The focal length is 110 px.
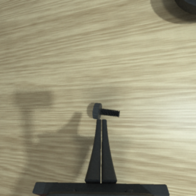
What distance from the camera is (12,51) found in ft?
0.913

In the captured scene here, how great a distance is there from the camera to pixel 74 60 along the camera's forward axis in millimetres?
233

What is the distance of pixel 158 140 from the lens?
0.590 feet

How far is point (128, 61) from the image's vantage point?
0.205m

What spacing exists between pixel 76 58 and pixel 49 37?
3.53 inches

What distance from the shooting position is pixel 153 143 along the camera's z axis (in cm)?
18.1

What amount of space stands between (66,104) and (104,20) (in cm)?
18.7

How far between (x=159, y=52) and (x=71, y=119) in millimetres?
204

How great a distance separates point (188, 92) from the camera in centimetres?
17.6

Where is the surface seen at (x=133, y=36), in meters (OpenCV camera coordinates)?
(0.067, -0.116, 0.208)

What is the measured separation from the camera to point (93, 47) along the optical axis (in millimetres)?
226

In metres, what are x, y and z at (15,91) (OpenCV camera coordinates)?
(-0.191, -0.015, 0.263)

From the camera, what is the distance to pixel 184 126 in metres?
0.173

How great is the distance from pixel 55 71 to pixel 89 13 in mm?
143

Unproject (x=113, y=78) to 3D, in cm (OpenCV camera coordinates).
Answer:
(2.8, -3.7, 20.9)

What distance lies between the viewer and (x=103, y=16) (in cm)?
22.7
